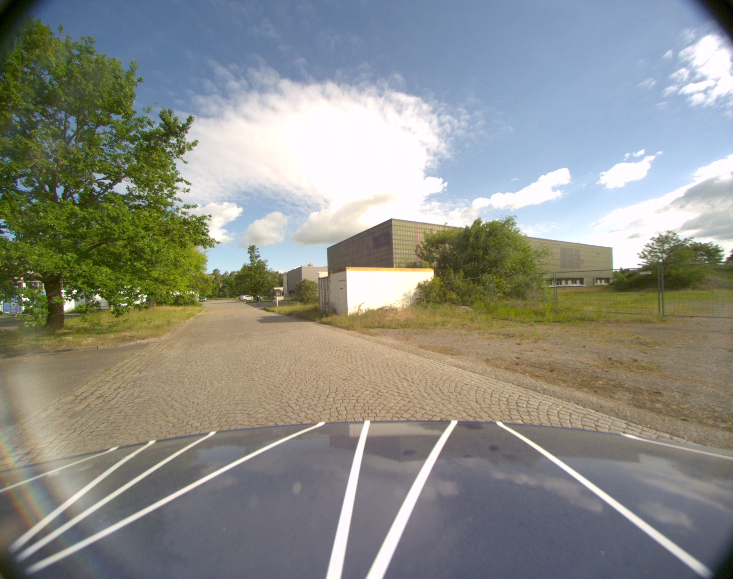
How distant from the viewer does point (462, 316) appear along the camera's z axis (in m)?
13.0

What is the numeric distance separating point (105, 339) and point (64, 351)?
1255 mm

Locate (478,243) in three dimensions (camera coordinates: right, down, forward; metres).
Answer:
(8.07, -3.57, 18.86)

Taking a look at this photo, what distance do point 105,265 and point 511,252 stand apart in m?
20.1

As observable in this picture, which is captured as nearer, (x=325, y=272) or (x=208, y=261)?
(x=208, y=261)

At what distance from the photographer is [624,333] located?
7992 millimetres

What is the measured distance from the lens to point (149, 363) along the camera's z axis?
6877 mm

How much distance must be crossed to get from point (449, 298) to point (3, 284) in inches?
662

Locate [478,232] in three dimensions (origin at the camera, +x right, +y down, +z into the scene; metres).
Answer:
(8.28, -4.46, 19.28)

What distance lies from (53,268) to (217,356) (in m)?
4.89

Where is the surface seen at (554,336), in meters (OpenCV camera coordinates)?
(5.71, 1.35, 7.86)

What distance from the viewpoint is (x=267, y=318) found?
17.7 meters

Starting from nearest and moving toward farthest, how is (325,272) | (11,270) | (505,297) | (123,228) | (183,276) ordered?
(11,270), (123,228), (505,297), (183,276), (325,272)

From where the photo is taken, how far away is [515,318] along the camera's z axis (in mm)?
11871

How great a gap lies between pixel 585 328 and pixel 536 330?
1679 millimetres

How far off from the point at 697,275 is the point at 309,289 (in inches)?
1881

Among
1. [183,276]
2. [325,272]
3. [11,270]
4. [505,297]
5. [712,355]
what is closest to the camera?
[712,355]

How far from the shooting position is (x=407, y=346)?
7.39m

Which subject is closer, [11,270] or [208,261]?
[11,270]

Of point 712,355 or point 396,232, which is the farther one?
point 396,232

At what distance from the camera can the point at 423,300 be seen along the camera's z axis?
15.4 meters

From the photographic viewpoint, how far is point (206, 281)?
33873 millimetres

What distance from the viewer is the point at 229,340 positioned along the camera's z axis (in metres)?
9.87
